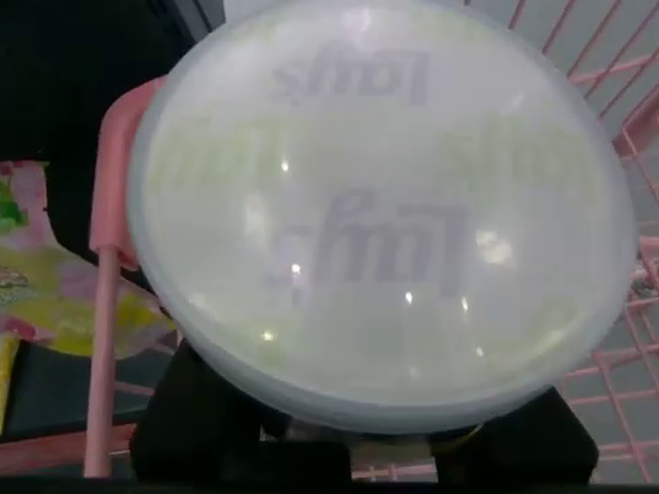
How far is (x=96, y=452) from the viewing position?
139 millimetres

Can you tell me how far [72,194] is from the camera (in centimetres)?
22.9

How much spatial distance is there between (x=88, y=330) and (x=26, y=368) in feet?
0.392

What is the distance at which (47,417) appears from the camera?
36.5 centimetres

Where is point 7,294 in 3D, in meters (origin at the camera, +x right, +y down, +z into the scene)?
(-0.220, 0.032, 0.291)

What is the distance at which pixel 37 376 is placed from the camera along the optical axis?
1.241 feet

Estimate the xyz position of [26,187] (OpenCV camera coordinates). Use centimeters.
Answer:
(-15.8, -3.1, 22.3)

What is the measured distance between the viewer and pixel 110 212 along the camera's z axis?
0.570ft

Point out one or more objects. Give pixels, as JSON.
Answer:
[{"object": "white lid", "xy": [383, 206]}]

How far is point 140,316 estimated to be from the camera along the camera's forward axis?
33.4cm

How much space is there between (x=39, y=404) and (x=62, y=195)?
0.798 feet

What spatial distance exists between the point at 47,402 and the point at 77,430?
3.8cm

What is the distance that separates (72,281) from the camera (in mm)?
267

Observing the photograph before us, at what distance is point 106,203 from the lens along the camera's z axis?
0.175 m
